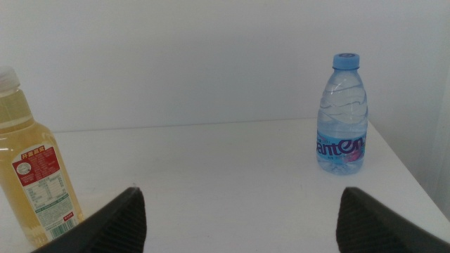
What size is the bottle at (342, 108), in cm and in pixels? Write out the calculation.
Actual size ≈ 16.5 cm
Edges: (340, 174), (344, 53)
Size in pixels = √((344 - 340)² + (174 - 53)²) = 121 px
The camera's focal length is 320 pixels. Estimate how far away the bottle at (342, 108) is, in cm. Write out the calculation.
Distance = focal length · actual size / size in pixels = 320 · 16.5 / 121 = 43.6 cm
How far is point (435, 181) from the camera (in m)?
0.636
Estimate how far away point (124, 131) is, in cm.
65.7
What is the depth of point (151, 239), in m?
0.366
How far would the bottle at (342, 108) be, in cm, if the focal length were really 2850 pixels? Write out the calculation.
Distance = focal length · actual size / size in pixels = 2850 · 16.5 / 121 = 388.6 cm
